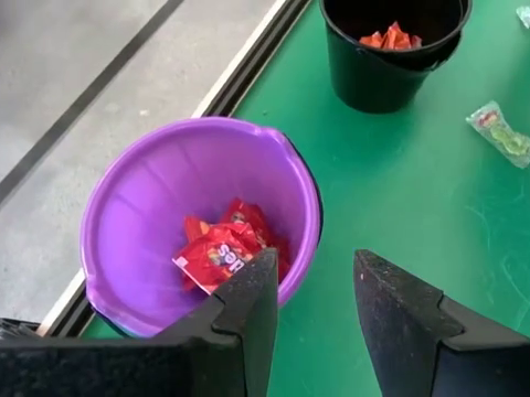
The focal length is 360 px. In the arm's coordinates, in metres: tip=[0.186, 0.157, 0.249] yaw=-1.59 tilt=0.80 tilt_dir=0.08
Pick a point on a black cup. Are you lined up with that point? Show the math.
Black cup: pixel (378, 76)
Spot straight below the gripper: (324, 336)
Offset right in the image ~ 0.066 m
Offset up in the image ~ 0.236 m
Image right, in the arm's axes = (cos(yaw), sin(yaw)) = (cos(-1.59), sin(-1.59)) = (-0.019, -1.000)
Image up, in the arm's axes = (-sin(yaw), cos(yaw)) = (1.000, -0.019)
Move = offset right * image right + offset up * image up = 0.066 * (-0.019, -1.000) + 0.236 * (1.000, -0.019) = (0.235, -0.070) m
Target = tip + move = (0.186, 0.157) + (0.235, -0.070) = (0.421, 0.087) m
Length of the move = sqrt(0.235**2 + (-0.070)**2) = 0.245 m
Lined up (within 0.02 m)? 0.245 >= 0.02, so no
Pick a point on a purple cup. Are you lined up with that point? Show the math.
Purple cup: pixel (209, 160)
Spot straight below the gripper: (324, 336)
Offset right in the image ~ -0.093 m
Offset up in the image ~ 0.138 m
Image right, in the arm's axes = (cos(yaw), sin(yaw)) = (cos(-1.59), sin(-1.59)) = (-0.019, -1.000)
Image up, in the arm's axes = (-sin(yaw), cos(yaw)) = (1.000, -0.019)
Move = offset right * image right + offset up * image up = -0.093 * (-0.019, -1.000) + 0.138 * (1.000, -0.019) = (0.140, 0.090) m
Target = tip + move = (0.186, 0.157) + (0.140, 0.090) = (0.326, 0.247) m
Length of the move = sqrt(0.140**2 + 0.090**2) = 0.166 m
Lined up (within 0.02 m)? 0.166 >= 0.02, so no
